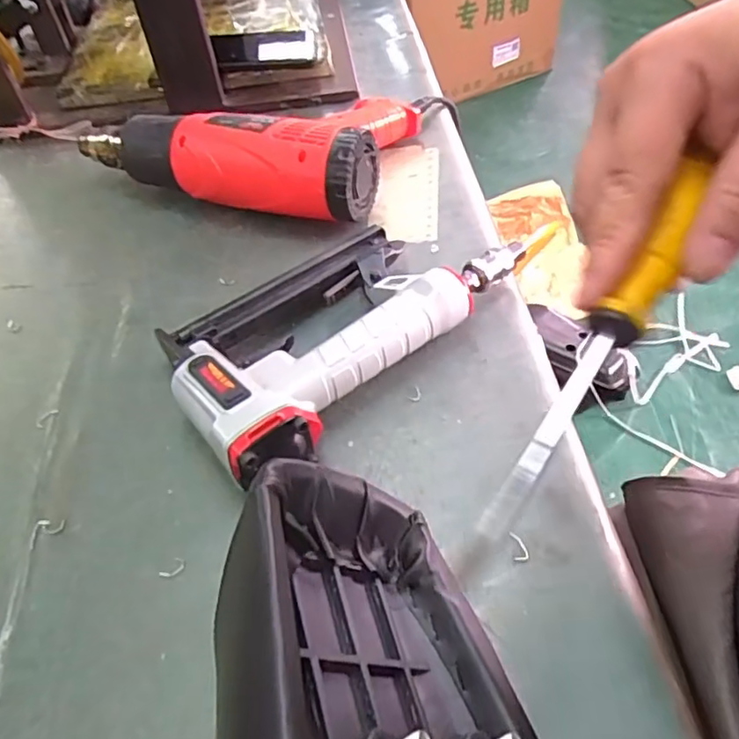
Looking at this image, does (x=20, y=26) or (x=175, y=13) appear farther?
(x=20, y=26)

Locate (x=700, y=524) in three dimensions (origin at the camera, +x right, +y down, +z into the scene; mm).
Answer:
(203, 95, 369)

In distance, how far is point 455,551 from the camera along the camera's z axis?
0.304 m

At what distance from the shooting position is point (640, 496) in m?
0.405

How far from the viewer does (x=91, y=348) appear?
42.0cm

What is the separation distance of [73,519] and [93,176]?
369 millimetres

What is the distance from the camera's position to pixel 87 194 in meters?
0.550

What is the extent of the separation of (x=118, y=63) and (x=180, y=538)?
0.582 m

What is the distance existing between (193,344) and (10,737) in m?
0.209

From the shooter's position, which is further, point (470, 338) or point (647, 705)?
point (470, 338)

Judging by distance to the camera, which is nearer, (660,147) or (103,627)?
(660,147)

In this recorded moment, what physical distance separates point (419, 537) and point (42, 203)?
1.557 feet

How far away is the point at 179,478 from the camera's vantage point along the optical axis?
0.345 m

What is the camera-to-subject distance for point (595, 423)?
4.150 feet

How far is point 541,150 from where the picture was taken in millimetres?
2006

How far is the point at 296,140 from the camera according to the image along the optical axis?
0.449m

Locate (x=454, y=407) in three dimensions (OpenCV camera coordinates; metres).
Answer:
(0.051, 0.023, 0.362)

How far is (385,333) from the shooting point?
358 millimetres

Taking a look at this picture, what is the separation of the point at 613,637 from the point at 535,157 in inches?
76.91

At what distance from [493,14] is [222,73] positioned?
1.804m

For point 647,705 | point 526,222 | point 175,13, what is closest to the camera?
point 647,705

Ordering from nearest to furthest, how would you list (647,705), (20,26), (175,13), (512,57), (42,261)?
(647,705)
(42,261)
(175,13)
(20,26)
(512,57)

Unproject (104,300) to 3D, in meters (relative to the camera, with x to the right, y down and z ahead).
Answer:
(-0.199, -0.052, 0.452)
